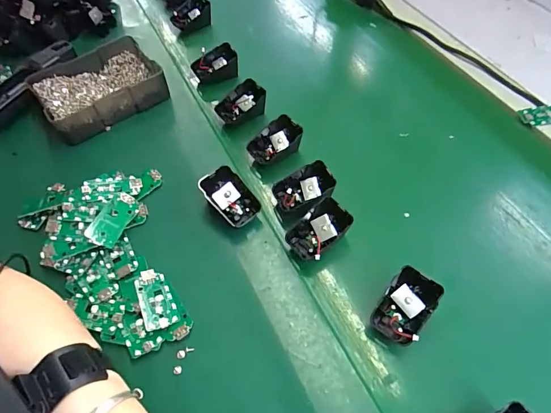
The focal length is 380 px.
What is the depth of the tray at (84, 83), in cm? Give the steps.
Edge pixels: (44, 116), (155, 61)
True size ≈ 17.7 cm
Size in pixels = √((155 - 44)² + (116 - 61)²) = 124 px
Distance from the camera = focal length · true size / size in pixels = 380 · 17.7 / 124 = 54.2 cm
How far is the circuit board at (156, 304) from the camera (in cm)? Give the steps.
Edge pixels: (148, 269), (164, 328)
True size ≈ 6.2 cm
Size in pixels = √((164 - 148)² + (328 - 269)²) = 61 px
Distance from the camera = focal length · true size / size in pixels = 380 · 6.2 / 61 = 38.6 cm
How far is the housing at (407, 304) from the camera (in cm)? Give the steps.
Edge pixels: (425, 276), (385, 340)
True size ≈ 7.3 cm
Size in pixels = √((425 - 385)² + (340 - 276)²) = 75 px
Distance from the camera = focal length · true size / size in pixels = 380 · 7.3 / 75 = 37.0 cm
